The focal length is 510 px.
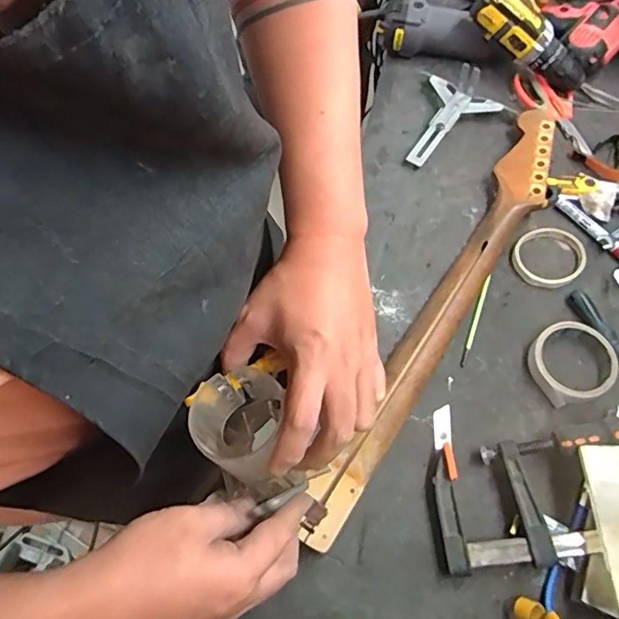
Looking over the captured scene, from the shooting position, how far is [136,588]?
0.286 m

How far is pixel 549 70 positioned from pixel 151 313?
2.461ft

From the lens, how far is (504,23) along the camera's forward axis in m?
0.718

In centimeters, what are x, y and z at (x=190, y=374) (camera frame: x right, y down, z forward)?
(-6.6, 3.6, 28.0)

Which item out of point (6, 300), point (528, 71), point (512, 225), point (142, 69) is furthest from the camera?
point (528, 71)

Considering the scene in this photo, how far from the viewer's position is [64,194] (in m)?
0.207

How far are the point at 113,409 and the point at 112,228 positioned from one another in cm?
8.2

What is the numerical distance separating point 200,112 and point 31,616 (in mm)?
265

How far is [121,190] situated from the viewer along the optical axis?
0.770 feet

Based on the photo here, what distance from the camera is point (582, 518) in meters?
0.512

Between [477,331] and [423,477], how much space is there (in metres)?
0.186

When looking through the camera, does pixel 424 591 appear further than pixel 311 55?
Yes

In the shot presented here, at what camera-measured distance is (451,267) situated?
63.0 centimetres

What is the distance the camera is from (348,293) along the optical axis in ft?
1.225

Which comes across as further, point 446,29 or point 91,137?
point 446,29

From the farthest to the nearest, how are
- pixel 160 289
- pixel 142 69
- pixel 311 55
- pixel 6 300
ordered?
1. pixel 311 55
2. pixel 160 289
3. pixel 6 300
4. pixel 142 69

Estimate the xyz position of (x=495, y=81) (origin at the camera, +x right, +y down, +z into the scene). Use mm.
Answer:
(294, -361, 803)

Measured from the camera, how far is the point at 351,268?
1.253 feet

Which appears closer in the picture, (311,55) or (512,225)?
(311,55)

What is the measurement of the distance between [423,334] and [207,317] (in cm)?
34.7

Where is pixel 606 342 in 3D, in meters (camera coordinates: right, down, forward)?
(0.340, 0.037, 0.581)

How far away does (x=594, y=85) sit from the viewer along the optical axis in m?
0.771

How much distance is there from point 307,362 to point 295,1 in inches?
9.69
